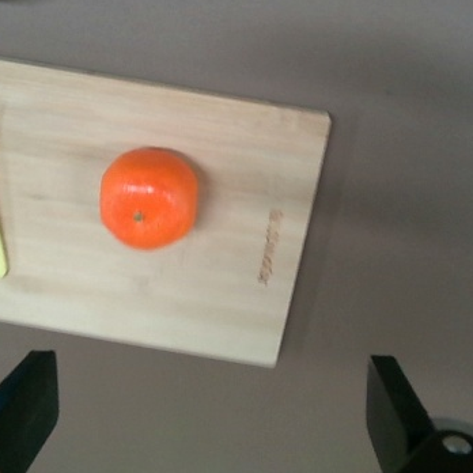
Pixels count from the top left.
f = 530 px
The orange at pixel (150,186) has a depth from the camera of 37.0 centimetres.
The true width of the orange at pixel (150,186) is 6.9 centimetres.
